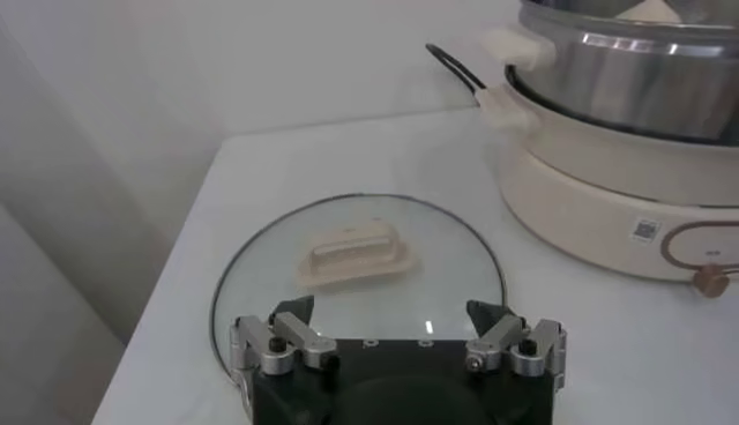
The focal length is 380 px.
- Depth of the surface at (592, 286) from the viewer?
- Roughly 348 mm.
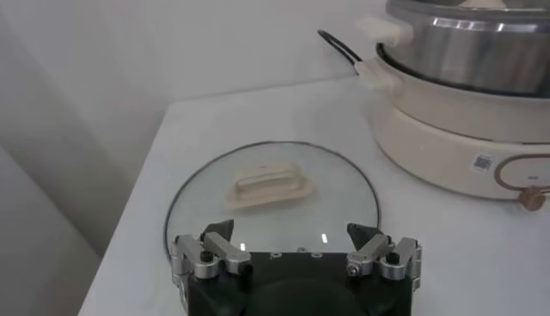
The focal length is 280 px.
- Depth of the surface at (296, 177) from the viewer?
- Roughly 348 mm.
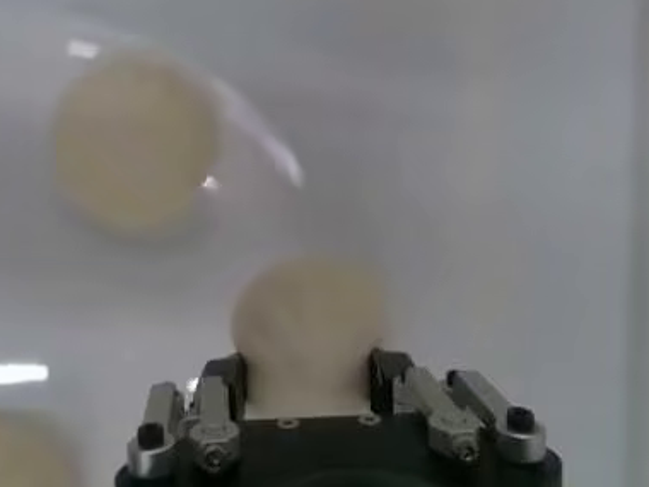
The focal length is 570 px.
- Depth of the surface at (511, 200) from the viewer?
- Roughly 370 mm.
